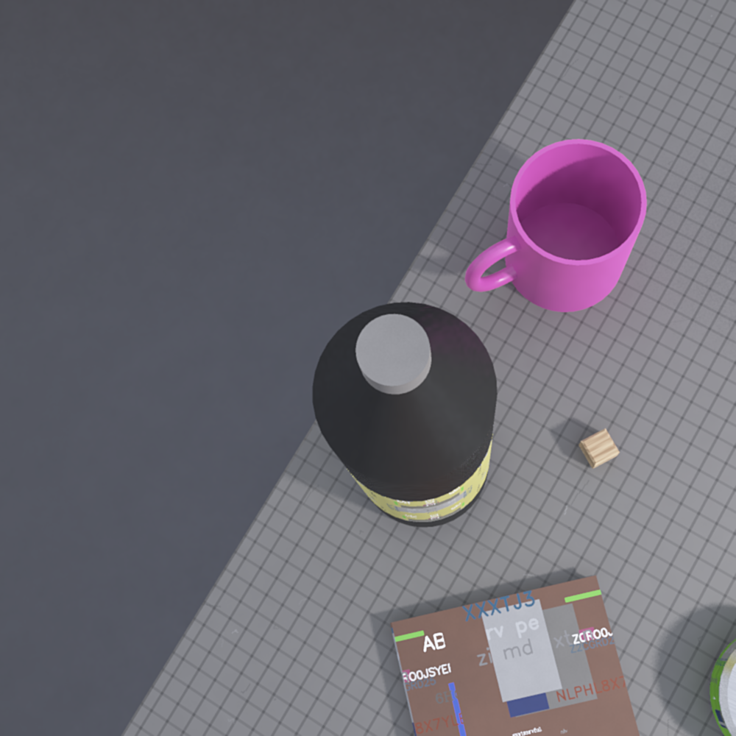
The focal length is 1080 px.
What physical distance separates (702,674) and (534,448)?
0.18 meters

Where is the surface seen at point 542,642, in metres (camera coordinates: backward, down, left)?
(-0.692, 0.176, -0.112)

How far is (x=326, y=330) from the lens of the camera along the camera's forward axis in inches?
65.00

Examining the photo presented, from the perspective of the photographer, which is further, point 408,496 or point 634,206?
point 634,206

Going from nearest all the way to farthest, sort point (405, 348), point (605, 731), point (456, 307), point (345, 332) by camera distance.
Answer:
1. point (405, 348)
2. point (345, 332)
3. point (605, 731)
4. point (456, 307)

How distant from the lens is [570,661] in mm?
688

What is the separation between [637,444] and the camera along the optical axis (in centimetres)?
72.7

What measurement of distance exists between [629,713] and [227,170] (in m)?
1.24

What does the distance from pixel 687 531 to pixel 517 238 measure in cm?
22.4

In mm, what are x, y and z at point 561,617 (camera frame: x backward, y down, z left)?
(-694, 161, -124)

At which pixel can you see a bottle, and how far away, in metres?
[409,410], 0.463 metres

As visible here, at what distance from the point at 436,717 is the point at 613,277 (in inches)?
12.07

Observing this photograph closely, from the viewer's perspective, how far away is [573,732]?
678mm

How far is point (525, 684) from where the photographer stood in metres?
0.69

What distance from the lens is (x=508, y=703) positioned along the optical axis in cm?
68.5

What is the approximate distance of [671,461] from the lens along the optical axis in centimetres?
72.3

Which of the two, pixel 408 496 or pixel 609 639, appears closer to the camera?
pixel 408 496

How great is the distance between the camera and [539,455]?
2.400ft

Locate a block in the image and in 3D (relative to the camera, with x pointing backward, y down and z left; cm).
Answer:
[598, 448], at (-71.1, 5.3, -15.2)
